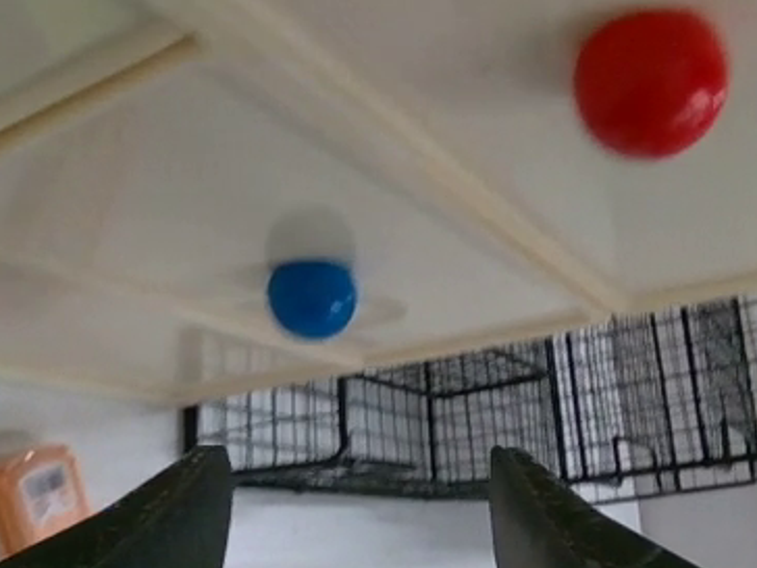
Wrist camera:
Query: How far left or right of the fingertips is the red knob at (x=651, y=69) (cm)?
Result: Right: 3.8 cm
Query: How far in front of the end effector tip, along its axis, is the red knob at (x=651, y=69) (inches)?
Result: ~0.3 in
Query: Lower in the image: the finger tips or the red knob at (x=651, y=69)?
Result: The finger tips
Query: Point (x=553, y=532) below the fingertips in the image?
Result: Yes
